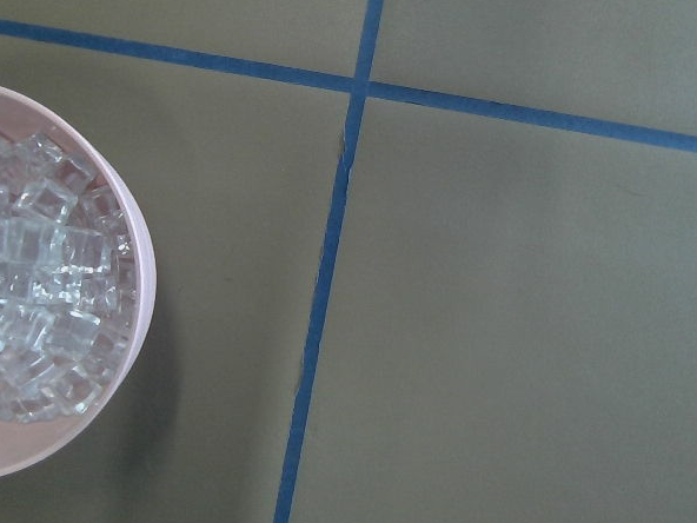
Q: Point (30, 247) is less than 20 centimeters from camera, true? (yes/no)
A: No
Q: What depth would a depth sensor at the camera report for point (677, 70)?
A: Approximately 35.3 centimeters
Q: From where the camera stands, is point (50, 285) or point (424, 158) closer?
A: Point (50, 285)
Q: I'd like to know the distance between point (292, 196) and point (619, 379).
A: Approximately 24.5 centimeters
Q: Compute the depth of point (292, 196) in camera coordinates.
A: Approximately 35.7 centimeters
Q: What is the depth value of point (204, 193)?
A: Approximately 35.8 centimeters
